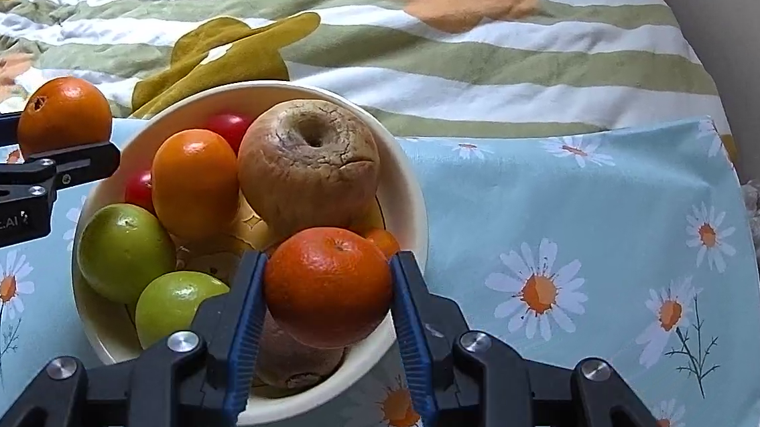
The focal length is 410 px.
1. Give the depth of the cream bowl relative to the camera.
About 18.8 cm.
